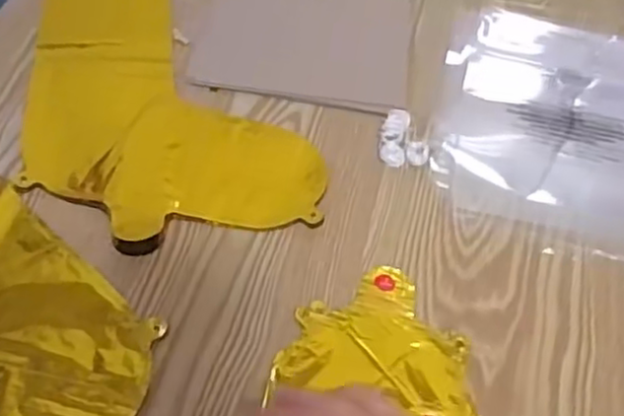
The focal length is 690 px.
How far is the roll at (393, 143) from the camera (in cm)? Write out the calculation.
Endpoints: (396, 110), (391, 168)
Real size ≈ 5.0 cm
Size in the image = √((396 − 391)² + (168 − 110)²) = 58 px
Distance from the camera = focal length × real size ÷ size in the image = 690 × 5.0 ÷ 58 = 59.5 cm
